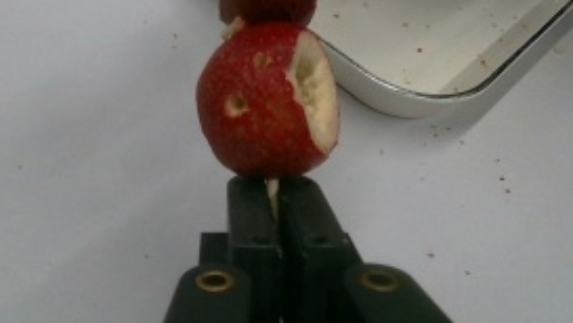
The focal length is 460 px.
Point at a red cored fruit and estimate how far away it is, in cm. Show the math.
Pixel: (265, 89)
Opposite edges: (268, 24), (268, 177)
Size in the image = 177 - 24 = 153 px
Physical size ~ 2.8 cm
Distance = focal length * physical size / size in the image = 460 * 2.8 / 153 = 8.4 cm
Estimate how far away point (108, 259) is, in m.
0.13
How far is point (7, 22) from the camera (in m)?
0.18
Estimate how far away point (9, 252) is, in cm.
13.0
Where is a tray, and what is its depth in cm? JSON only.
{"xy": [448, 7], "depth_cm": 19.5}
